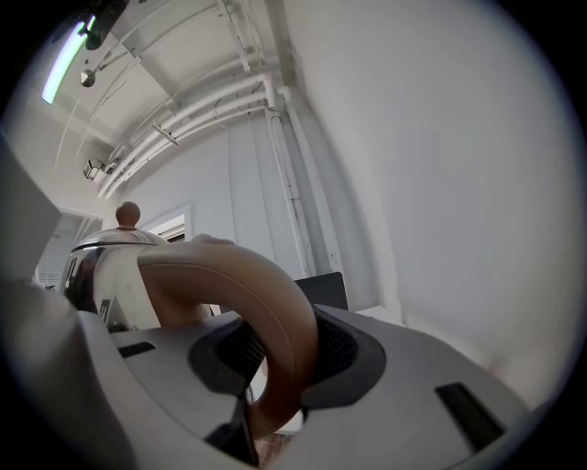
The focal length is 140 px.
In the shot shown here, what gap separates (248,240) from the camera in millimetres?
1132

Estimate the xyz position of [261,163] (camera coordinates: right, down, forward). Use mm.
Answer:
(-302, -688, 1213)

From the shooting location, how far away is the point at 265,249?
3.631 feet

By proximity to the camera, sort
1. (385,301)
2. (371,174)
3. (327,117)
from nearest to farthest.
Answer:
(371,174) < (385,301) < (327,117)

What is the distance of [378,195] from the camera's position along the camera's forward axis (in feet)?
2.237

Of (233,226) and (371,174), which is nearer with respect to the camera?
(371,174)

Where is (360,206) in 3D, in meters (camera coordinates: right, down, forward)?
(0.479, -0.216, 0.922)

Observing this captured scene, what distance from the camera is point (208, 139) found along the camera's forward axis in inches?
53.59

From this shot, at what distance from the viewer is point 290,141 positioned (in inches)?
47.92

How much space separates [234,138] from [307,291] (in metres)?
1.696

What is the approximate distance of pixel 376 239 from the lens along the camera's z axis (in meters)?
0.810

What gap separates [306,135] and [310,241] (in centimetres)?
106.9

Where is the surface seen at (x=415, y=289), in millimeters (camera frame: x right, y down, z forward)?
(570, 251, 506)

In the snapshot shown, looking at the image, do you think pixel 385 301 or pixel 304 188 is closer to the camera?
pixel 385 301

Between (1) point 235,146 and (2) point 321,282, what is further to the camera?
(1) point 235,146

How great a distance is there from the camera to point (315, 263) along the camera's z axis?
1038mm

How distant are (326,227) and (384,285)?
56.5cm

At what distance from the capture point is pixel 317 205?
1024 mm

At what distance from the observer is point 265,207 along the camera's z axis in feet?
3.778

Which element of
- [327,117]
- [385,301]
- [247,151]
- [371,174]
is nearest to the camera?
[371,174]

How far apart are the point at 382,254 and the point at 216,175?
5.260 feet

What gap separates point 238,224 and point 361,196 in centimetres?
99.8

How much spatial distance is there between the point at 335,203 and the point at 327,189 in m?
0.135
